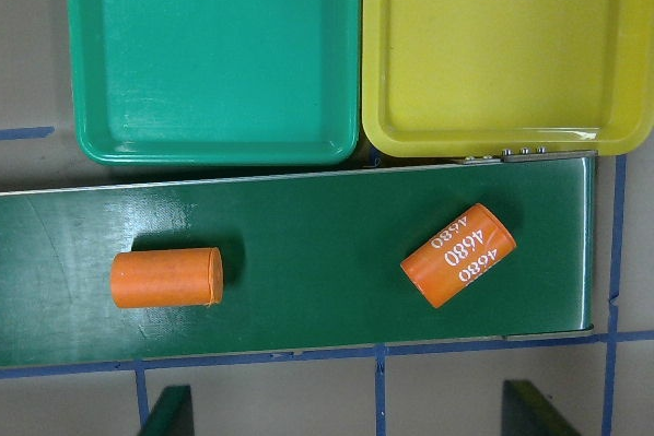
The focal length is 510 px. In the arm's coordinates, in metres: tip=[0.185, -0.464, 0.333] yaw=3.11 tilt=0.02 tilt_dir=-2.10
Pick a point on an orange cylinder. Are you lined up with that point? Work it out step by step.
Orange cylinder: pixel (470, 246)
Where the gripper would land: (318, 249)
Offset right in the picture ~ 0.119 m
Offset up in the picture ~ 0.004 m
Picture right, in the arm's axes = (cos(yaw), sin(yaw)) = (cos(3.11), sin(3.11)) = (-1.000, 0.032)
Picture up, in the arm's axes = (-sin(yaw), cos(yaw)) = (-0.032, -1.000)
Move = offset right * picture right + offset up * picture up = 0.119 * (-1.000, 0.032) + 0.004 * (-0.032, -1.000) = (-0.119, 0.000) m
Goal = tip + move = (0.185, -0.464) + (-0.119, 0.000) = (0.066, -0.464) m
Distance to move = sqrt((-0.119)**2 + 0.000**2) = 0.119 m
Lined up (within 0.02 m)? 0.119 >= 0.02, so no
